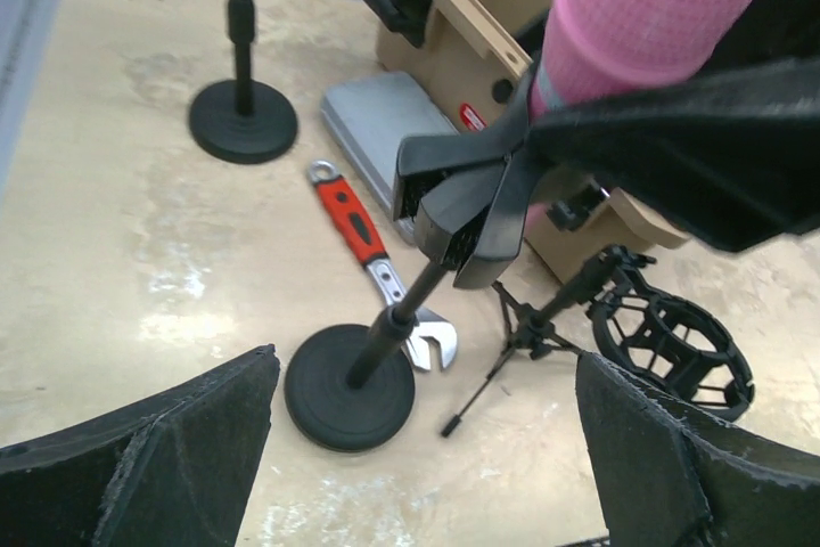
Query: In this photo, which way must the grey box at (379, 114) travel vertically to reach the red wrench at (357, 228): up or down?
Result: Down
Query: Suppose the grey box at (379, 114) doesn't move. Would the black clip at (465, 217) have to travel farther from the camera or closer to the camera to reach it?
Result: Farther
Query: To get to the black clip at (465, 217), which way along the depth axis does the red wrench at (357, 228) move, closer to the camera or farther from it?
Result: Closer
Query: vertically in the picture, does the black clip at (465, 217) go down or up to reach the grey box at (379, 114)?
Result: Up
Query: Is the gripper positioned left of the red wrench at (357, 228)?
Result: No
